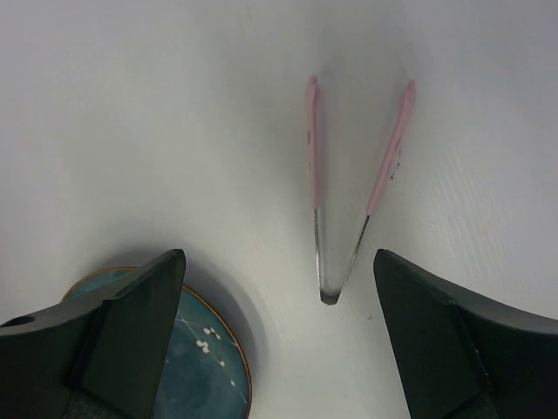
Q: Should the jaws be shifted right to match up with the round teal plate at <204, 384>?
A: no
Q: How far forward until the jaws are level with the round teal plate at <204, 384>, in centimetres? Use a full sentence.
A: Ignoring sideways offset, the round teal plate at <204, 384> is ahead of the fingertips along the tool axis by 0.5 centimetres.
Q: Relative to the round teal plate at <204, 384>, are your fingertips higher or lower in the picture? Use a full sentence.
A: In the picture, the fingertips appear higher than the round teal plate at <204, 384>.
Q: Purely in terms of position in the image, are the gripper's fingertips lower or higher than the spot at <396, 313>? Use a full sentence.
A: The gripper's fingertips are higher in the image.
